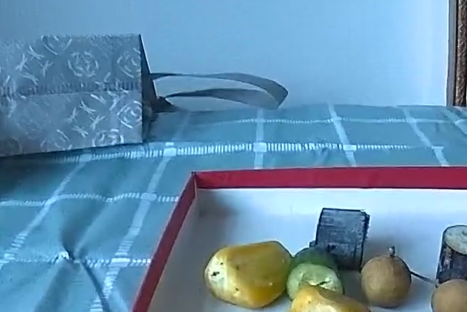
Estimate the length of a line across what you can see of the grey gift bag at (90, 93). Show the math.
Physical span ≈ 11.7 cm
Edges: (89, 36), (92, 147)
Span in the image = √((92 - 89)² + (147 - 36)²) = 111 px
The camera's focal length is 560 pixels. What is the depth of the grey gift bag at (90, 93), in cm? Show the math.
Distance = focal length × physical span / span in the image = 560 × 11.7 / 111 = 59.0 cm
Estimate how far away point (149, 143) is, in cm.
57.9
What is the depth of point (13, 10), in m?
0.794
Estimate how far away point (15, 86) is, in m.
0.557
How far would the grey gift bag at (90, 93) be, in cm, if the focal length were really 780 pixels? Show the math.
Distance = focal length × physical span / span in the image = 780 × 11.7 / 111 = 82.2 cm
